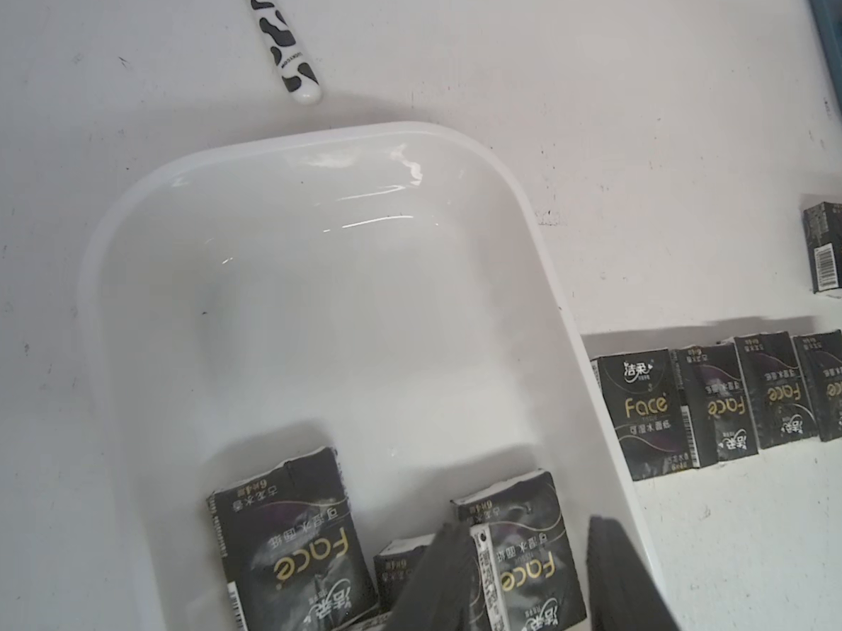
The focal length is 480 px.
Aiming the tool tip at the black-and-white handle located at (294, 66) without moving forward requires eleven centimetres left and five centimetres up.
With respect to the gripper tips, the lateral displacement of the box located at (823, 355) is twenty-two centimetres right.
